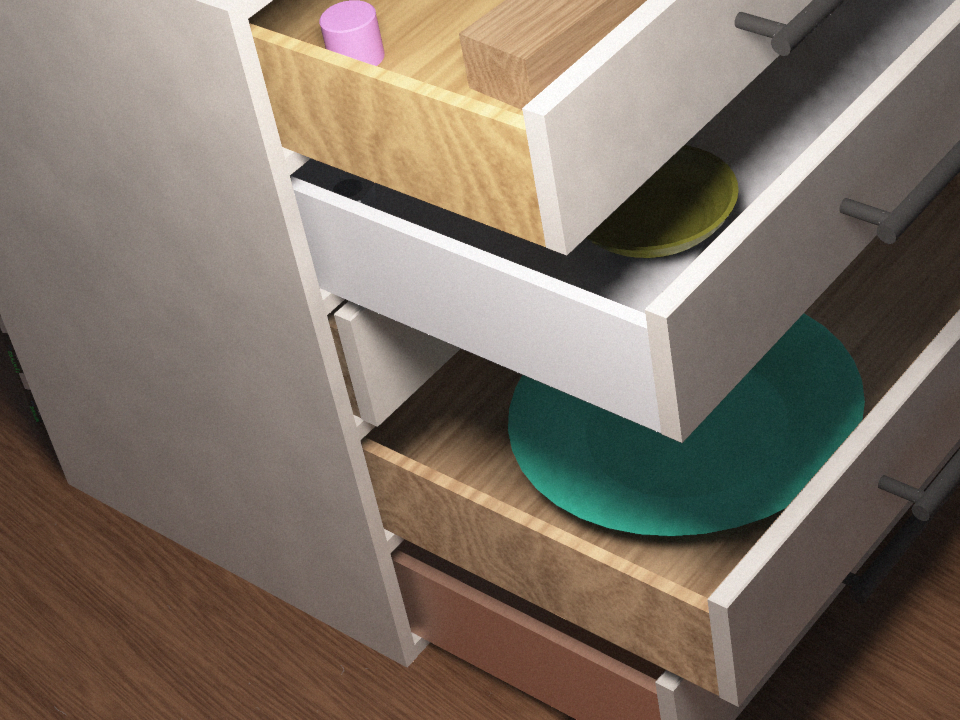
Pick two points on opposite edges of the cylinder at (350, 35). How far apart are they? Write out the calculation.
Physical span ≈ 2.9 cm
Edges: (324, 41), (379, 29)
Span in pixels = √((379 - 324)² + (41 - 29)²) = 56 px
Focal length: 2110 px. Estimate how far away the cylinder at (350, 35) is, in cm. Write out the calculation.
Distance from the camera = focal length · physical span / span in pixels = 2110 · 2.9 / 56 = 109.3 cm
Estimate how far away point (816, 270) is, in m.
1.048
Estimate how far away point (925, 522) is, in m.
1.258
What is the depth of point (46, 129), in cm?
118.0
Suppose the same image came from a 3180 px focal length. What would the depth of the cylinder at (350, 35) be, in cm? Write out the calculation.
Distance from the camera = focal length · physical span / span in pixels = 3180 · 2.9 / 56 = 164.7 cm
